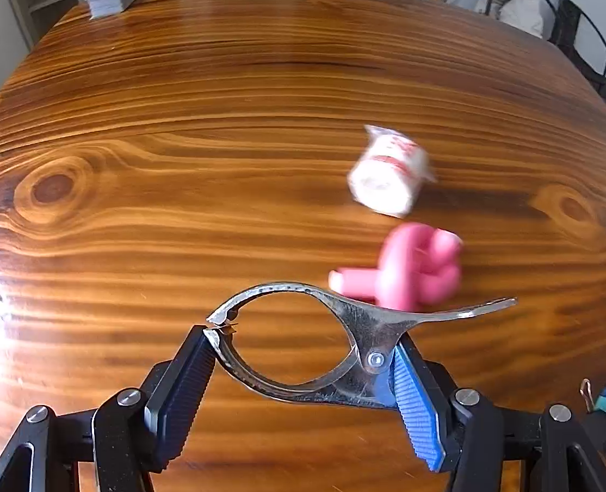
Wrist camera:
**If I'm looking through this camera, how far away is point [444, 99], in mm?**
~287 mm

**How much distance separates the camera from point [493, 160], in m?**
~0.255 m

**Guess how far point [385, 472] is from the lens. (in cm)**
~14.3 cm

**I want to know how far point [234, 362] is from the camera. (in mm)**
~107 mm

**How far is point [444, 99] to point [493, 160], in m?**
~0.082 m

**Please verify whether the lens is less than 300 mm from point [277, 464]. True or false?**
true

